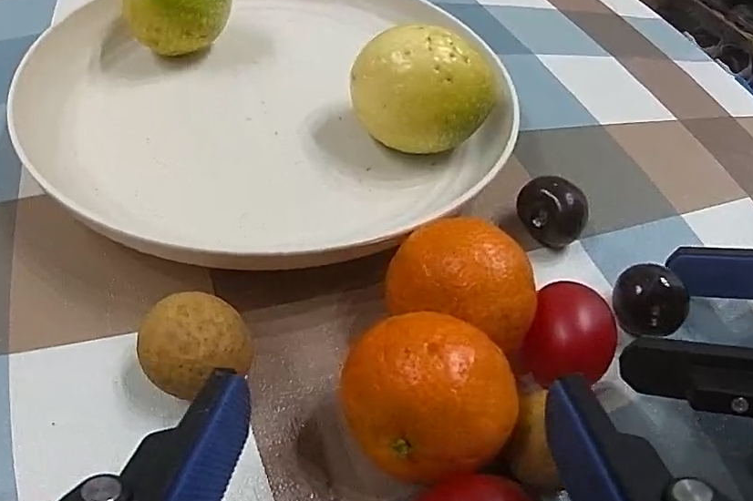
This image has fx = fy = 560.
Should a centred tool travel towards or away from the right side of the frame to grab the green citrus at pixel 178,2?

away from

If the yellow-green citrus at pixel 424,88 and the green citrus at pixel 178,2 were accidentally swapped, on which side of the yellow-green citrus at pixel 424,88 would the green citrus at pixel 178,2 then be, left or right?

right

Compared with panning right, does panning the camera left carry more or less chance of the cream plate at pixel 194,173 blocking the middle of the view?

more

